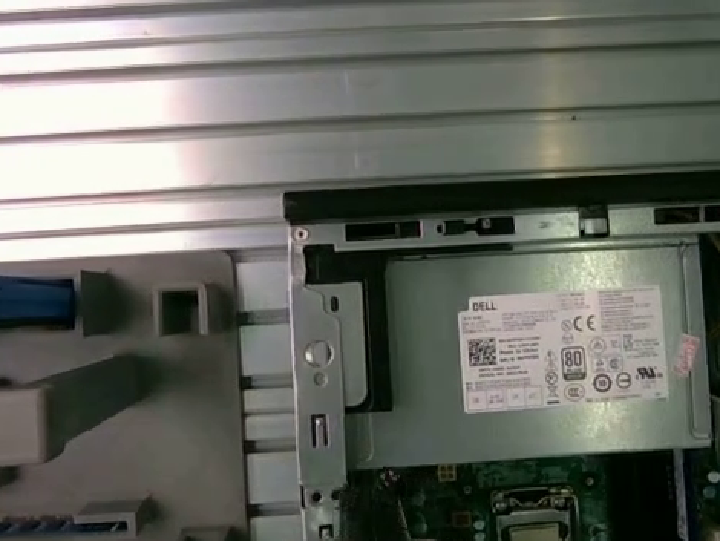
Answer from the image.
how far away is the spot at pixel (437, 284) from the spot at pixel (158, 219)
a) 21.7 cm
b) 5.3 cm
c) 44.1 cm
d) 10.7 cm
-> a)
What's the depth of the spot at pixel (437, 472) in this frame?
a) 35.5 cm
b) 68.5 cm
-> a)
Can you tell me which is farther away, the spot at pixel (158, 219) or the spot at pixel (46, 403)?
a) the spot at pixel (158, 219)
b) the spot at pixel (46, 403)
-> a)
